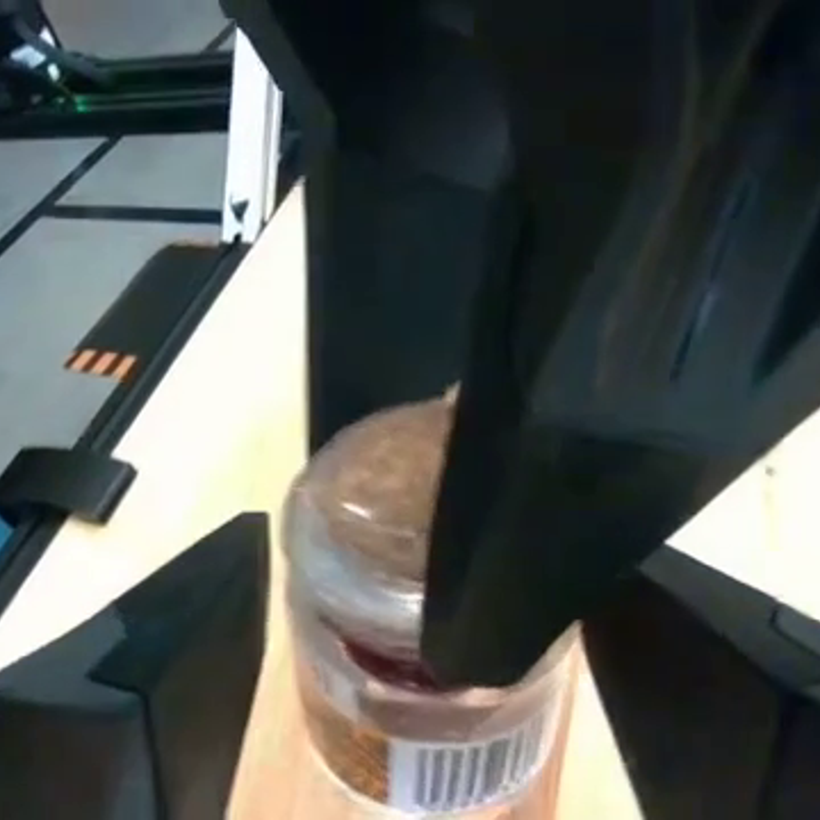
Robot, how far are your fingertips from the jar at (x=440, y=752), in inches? Looks like 1.2 inches.
